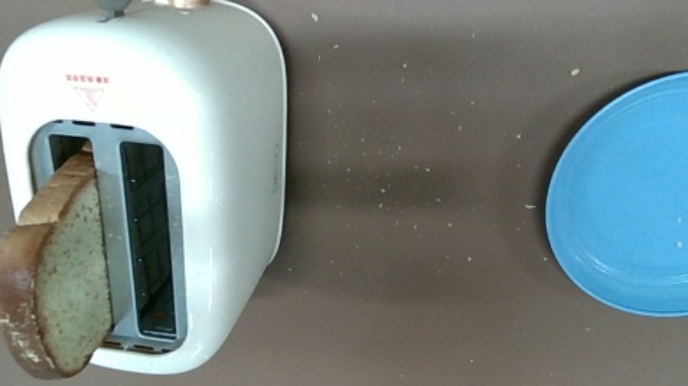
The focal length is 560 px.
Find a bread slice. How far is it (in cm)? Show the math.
Pixel: (51, 259)
Opposite edges: (40, 190), (61, 376)
Size in pixels = sqrt((61 - 40)^2 + (376 - 190)^2) = 187 px
Actual size ≈ 9.8 cm
Depth = focal length * actual size / size in pixels = 560 * 9.8 / 187 = 29.3 cm
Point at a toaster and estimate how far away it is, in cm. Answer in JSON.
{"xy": [169, 82], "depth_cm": 28.3}
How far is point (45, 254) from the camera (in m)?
0.265
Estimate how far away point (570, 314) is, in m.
0.485
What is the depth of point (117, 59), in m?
0.280
